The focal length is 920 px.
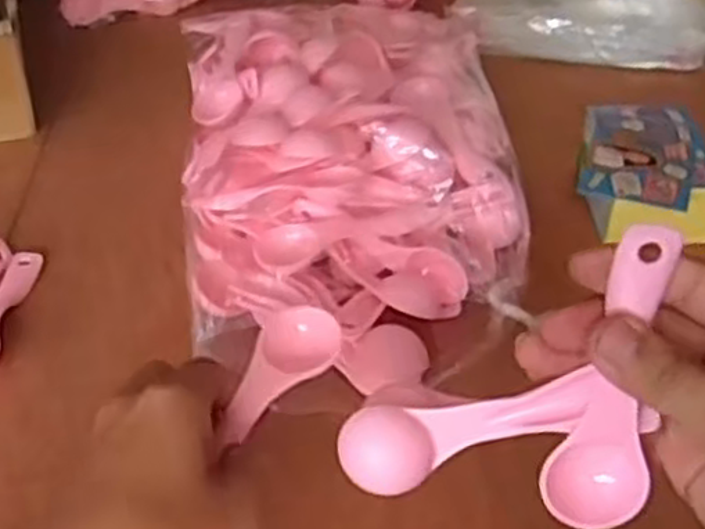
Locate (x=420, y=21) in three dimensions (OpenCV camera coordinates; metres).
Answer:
(0.049, -0.179, 0.695)

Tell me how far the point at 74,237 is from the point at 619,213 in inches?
13.13

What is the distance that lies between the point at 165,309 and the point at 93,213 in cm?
12.3

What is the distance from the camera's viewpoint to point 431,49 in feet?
2.097

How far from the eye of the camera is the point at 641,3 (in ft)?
2.617

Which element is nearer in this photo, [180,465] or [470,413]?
[180,465]

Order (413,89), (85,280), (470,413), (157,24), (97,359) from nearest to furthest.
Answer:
(470,413), (97,359), (85,280), (413,89), (157,24)

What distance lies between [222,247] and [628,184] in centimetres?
23.7

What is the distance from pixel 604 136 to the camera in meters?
0.599

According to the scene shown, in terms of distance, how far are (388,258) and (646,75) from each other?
34.2 centimetres

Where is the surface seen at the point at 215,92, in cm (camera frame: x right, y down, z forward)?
(-9.1, -11.4, 60.6)

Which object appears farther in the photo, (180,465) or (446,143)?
(446,143)

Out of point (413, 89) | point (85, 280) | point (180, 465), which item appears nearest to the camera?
point (180, 465)

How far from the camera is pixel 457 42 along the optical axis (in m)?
0.662

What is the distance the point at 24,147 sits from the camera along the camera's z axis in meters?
0.681

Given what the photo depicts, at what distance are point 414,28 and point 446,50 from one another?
0.057 metres

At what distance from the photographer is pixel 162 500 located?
11.84 inches

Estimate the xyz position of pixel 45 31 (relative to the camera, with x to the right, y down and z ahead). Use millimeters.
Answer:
(-282, -215, 828)

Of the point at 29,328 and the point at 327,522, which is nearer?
the point at 327,522

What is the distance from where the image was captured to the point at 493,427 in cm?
34.8

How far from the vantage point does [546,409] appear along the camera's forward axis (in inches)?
13.32

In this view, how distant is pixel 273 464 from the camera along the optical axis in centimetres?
42.1

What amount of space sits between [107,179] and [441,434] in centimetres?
37.9
